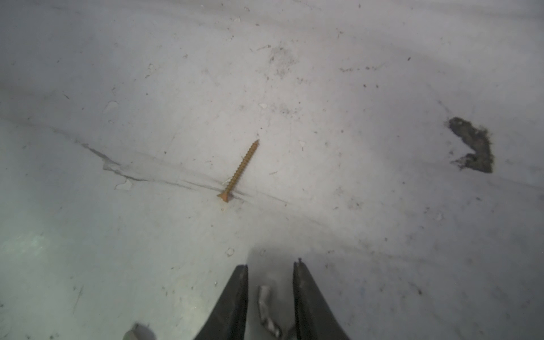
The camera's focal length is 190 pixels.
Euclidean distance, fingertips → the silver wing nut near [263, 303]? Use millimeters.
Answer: 16 millimeters
